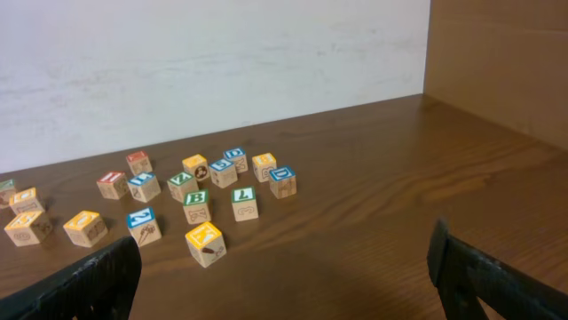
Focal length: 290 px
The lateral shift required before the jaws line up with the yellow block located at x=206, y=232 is eight centimetres to the left.
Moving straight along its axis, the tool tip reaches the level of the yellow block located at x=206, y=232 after eighteen centimetres.
